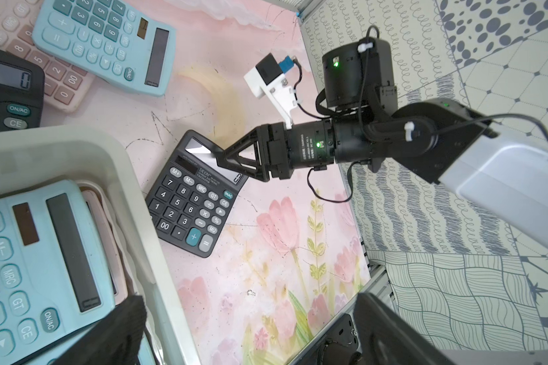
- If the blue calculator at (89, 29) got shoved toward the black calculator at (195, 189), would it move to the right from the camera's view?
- yes
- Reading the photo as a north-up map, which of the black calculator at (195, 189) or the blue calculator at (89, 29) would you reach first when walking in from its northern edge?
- the blue calculator
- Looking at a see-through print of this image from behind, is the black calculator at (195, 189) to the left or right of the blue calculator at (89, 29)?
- left
